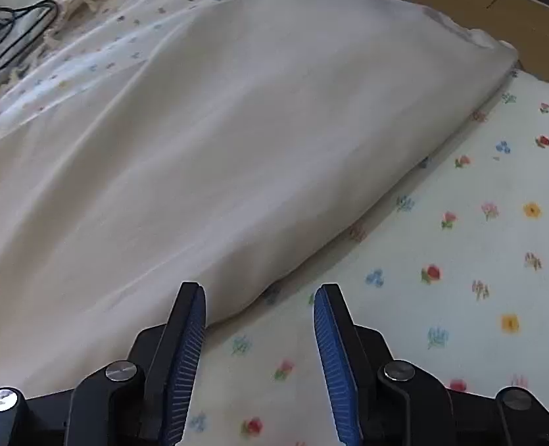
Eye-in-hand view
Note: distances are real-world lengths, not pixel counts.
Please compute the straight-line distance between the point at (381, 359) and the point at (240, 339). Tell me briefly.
Looks like 3.8 in.

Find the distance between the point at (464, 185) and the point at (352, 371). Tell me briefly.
Looks like 4.9 in.

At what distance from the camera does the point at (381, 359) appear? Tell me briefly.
The depth is 3.3 in.

